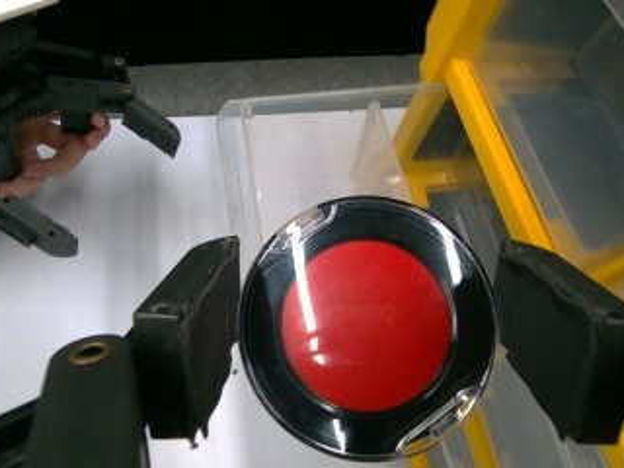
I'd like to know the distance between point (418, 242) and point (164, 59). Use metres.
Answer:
about 1.321 m
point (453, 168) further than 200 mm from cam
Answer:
yes
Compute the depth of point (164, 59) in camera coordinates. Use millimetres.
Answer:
about 1225 mm
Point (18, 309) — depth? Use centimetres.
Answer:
about 33.1 cm
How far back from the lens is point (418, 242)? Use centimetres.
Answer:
about 8.7 cm
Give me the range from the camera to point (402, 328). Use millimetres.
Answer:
about 83 mm
